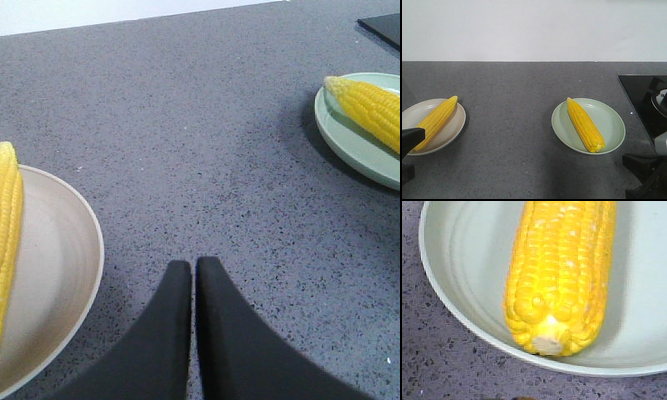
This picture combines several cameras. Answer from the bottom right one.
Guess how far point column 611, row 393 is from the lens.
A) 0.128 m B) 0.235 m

B) 0.235 m

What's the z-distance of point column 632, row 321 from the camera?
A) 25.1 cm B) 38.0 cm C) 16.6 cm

A) 25.1 cm

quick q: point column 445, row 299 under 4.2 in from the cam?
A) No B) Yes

A) No

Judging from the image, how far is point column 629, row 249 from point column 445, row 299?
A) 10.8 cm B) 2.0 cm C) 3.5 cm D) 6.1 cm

A) 10.8 cm

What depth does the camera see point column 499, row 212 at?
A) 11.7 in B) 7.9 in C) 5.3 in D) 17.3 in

A) 11.7 in

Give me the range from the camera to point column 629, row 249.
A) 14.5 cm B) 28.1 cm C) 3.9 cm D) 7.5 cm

B) 28.1 cm

